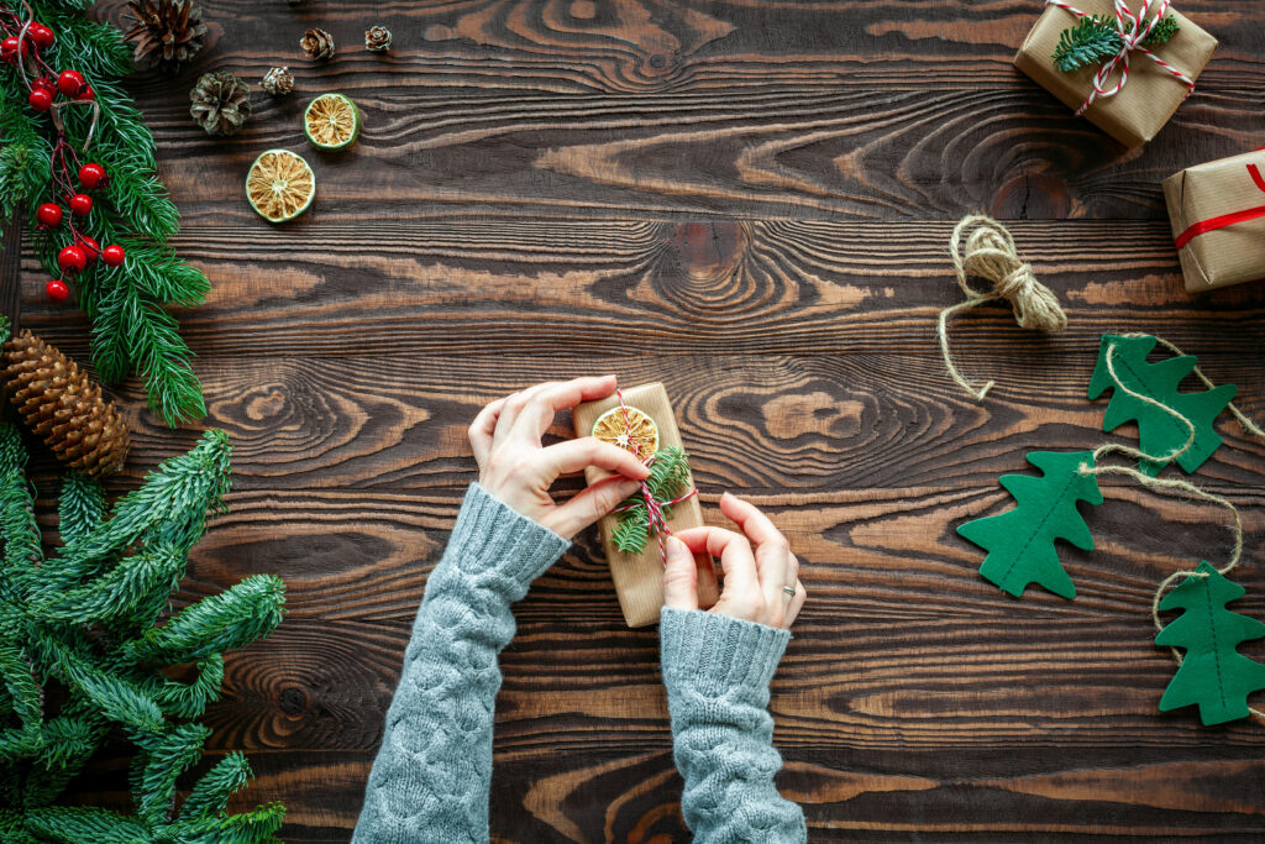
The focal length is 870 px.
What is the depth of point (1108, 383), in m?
0.720
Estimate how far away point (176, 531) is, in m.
0.627
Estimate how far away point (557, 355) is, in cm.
72.6
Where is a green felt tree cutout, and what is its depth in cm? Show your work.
Location: (1038, 524)
Opposite edges: (1001, 587), (1081, 452)
Size in the image = √((1081 - 1001)² + (587 - 452)²) = 157 px
Actual size ≈ 12.8 cm
Distance from the camera = focal length · actual size / size in the image = 870 · 12.8 / 157 = 70.9 cm
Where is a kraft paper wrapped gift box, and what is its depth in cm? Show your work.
Location: (685, 514)
Opposite edges: (629, 389), (656, 620)
Size in the image = √((656 - 629)² + (620 - 389)²) = 233 px
Actual size ≈ 18.1 cm
Distance from the camera = focal length · actual size / size in the image = 870 · 18.1 / 233 = 67.6 cm
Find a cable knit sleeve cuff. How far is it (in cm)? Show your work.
Location: (502, 539)
Opposite edges: (457, 522), (555, 561)
Size in the image = √((555 - 457)² + (561 - 522)²) = 105 px
Actual size ≈ 7.6 cm
Distance from the camera = focal length · actual size / size in the image = 870 · 7.6 / 105 = 63.0 cm
